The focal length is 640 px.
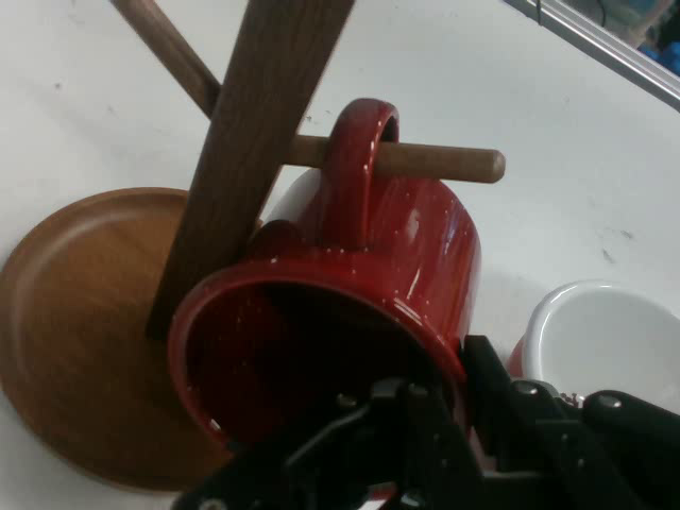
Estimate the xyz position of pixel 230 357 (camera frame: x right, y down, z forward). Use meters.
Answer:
(-0.038, 0.035, 0.218)

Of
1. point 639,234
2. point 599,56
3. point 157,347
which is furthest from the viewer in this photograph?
point 599,56

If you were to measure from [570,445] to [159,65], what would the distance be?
0.374m

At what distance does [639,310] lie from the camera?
35.4 centimetres

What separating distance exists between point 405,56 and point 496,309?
244 millimetres

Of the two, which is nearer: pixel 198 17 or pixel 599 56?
pixel 198 17

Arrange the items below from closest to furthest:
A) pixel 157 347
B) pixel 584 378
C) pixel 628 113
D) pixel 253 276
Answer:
pixel 253 276 < pixel 157 347 < pixel 584 378 < pixel 628 113

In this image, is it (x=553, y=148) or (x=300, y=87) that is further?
(x=553, y=148)

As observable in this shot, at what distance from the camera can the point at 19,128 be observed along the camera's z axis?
0.342 m

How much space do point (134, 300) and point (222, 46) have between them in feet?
0.748

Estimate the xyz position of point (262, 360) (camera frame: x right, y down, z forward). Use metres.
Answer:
(-0.027, 0.038, 0.226)

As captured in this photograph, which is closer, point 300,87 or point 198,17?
point 300,87

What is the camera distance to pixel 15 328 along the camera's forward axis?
0.871ft

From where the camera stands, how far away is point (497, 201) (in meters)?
0.469

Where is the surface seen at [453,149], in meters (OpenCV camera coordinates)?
(0.032, -0.030, 0.181)

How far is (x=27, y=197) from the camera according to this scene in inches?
12.54

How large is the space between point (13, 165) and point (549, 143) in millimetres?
407

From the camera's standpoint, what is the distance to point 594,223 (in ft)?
1.644

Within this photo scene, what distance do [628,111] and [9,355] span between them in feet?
1.940

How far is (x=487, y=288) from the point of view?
411 mm

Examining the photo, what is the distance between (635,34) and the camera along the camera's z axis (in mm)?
1370

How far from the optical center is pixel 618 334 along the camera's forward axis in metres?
0.361

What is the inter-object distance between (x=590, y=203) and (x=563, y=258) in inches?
3.14
